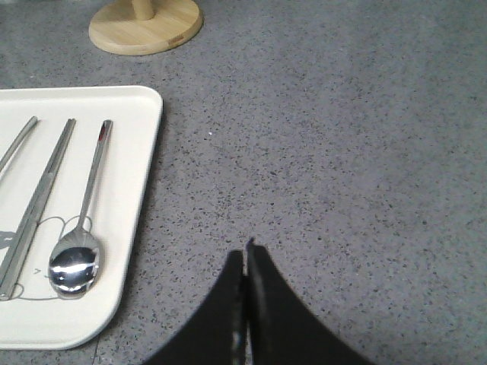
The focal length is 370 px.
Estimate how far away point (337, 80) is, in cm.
41.4
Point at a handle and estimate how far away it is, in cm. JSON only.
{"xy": [105, 129], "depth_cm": 37.2}
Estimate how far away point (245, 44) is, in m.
0.47
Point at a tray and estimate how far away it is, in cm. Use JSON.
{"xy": [38, 319], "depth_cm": 25.6}
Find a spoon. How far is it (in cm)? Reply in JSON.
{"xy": [74, 256], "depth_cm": 27.4}
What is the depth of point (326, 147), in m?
0.35
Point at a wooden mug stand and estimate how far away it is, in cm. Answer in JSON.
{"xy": [127, 26], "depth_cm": 48.5}
